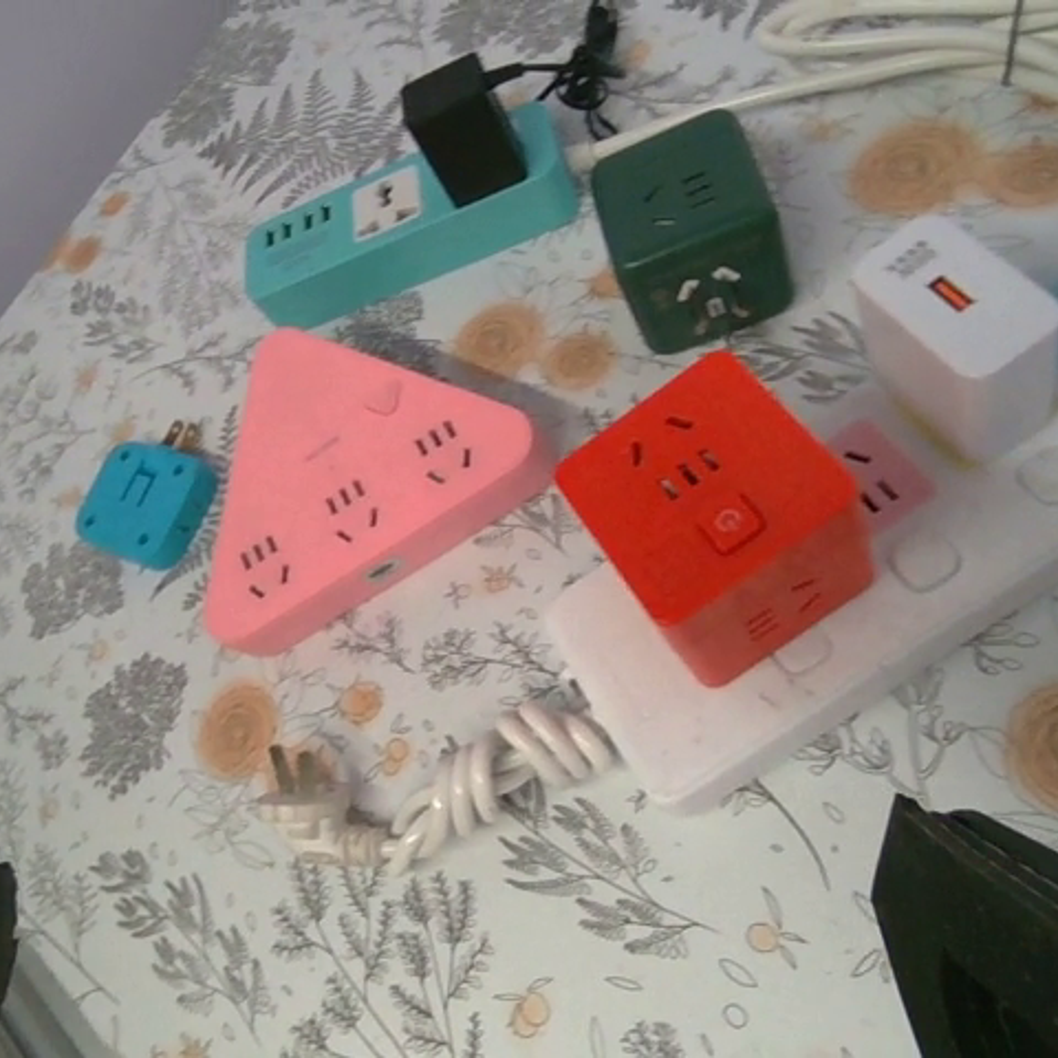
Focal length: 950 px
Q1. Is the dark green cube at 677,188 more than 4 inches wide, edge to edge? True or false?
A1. false

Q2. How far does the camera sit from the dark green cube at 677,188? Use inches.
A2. about 12.8 inches

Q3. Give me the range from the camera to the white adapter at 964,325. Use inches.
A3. about 9.4 inches

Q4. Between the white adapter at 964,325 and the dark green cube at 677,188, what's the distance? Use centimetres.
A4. about 12.2 centimetres

